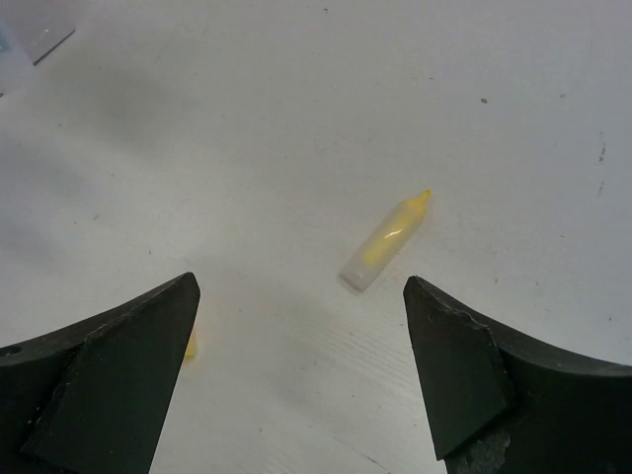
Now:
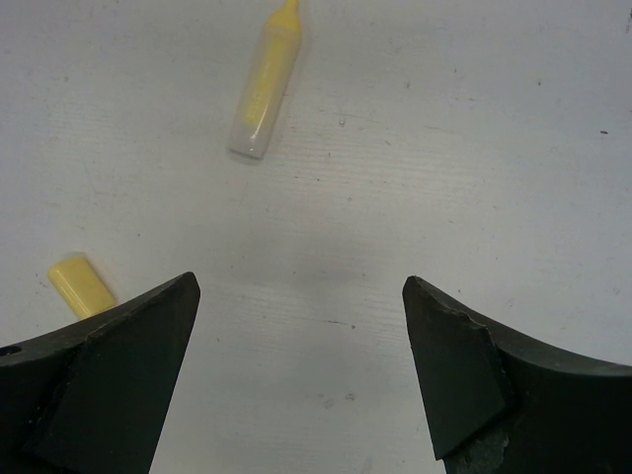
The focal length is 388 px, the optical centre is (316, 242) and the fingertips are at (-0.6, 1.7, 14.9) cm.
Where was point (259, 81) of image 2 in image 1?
[382, 236]
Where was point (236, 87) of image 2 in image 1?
[363, 235]
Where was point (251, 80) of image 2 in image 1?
[376, 234]
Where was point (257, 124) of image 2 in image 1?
[369, 265]
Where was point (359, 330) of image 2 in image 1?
out of view
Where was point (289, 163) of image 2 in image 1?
[383, 303]
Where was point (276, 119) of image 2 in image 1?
[385, 267]
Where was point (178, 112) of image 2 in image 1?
[313, 235]
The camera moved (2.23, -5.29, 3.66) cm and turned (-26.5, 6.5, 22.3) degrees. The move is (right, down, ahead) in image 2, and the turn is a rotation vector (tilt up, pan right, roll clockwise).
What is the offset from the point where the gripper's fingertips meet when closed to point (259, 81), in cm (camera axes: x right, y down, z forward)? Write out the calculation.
In image 1: (382, 236)
Lens distortion: small
Without the rotation = (382, 236) rotated by (26.5, -6.5, -22.3) degrees = (297, 27)
Disparity in y = 27 - 81 = -54 px
Pixels from centre = 27 - 242 = -215 px
Depth = (focal length · move down - pixels from centre · move ahead) / disparity = (388 · (-5.29) - (-215) · 3.66) / (-54) = (-2052.52 - (-786.9)) / (-54) = -1265.62 / (-54) = 23.4 cm
Right of the camera ≈ -3.5 cm
Down from the camera ≈ -9.8 cm
From the fingertips = (right, down, depth) - fingertips = (-3.5, -9.8, 23.4) - (-0.6, 1.7, 14.9) = (-2.9, -11.5, 8.5) cm
If I closed now, would that point be between the fingertips? no
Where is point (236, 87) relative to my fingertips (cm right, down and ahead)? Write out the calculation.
In image 1: (363, 235)
Lens distortion: small
Without the rotation = (363, 235) rotated by (26.5, -6.5, -22.3) degrees = (277, 34)
Disparity in y = 34 - 87 = -53 px
Pixels from centre = 34 - 242 = -208 px
Depth = (focal length · move down - pixels from centre · move ahead) / disparity = (388 · (-5.29) - (-208) · 3.66) / (-53) = (-2052.52 - (-761.28)) / (-53) = -1291.24 / (-53) = 24.4 cm
Right of the camera = (x - centre x) · depth / focal length = (236 - 316) · 24.4 / 388 = -5.0 cm
Down from the camera = (y - centre y) · depth / focal length = (87 - 242) · 24.4 / 388 = -9.7 cm
From the fingertips = (right, down, depth) - fingertips = (-5.0, -9.7, 24.4) - (-0.6, 1.7, 14.9) = (-4.4, -11.4, 9.5) cm
If I closed now, would that point be between the fingertips? no
